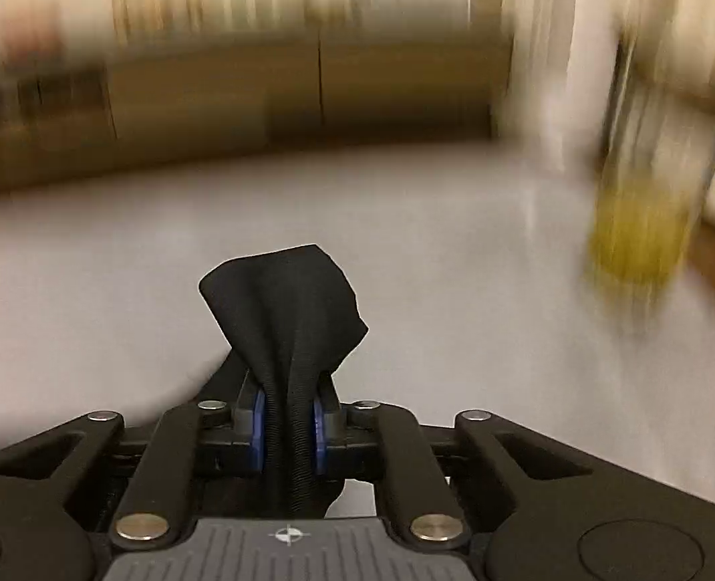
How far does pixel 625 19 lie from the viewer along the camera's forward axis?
1277 mm

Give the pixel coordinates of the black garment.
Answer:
(289, 297)

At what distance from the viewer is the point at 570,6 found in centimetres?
125.0

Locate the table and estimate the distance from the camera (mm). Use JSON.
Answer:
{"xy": [496, 351], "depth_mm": 253}

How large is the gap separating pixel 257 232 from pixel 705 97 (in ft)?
5.09

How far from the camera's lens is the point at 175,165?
135.5cm

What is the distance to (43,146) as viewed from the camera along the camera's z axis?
3.960 ft

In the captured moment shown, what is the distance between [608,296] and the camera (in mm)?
285

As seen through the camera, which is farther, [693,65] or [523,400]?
[693,65]

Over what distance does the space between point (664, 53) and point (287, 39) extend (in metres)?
1.24

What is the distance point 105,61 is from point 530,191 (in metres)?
1.21

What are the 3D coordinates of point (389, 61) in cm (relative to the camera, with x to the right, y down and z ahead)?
(10.4, -63.7, 130.2)

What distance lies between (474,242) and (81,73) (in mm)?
1435

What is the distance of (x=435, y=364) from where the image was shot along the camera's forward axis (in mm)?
246

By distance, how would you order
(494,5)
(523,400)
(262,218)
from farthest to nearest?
1. (494,5)
2. (262,218)
3. (523,400)

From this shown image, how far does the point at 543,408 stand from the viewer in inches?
8.87

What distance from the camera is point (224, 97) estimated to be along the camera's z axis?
4.133 ft

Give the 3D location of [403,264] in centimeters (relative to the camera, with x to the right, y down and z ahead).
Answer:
(2.9, -1.6, 30.7)

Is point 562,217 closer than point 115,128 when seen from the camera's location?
Yes
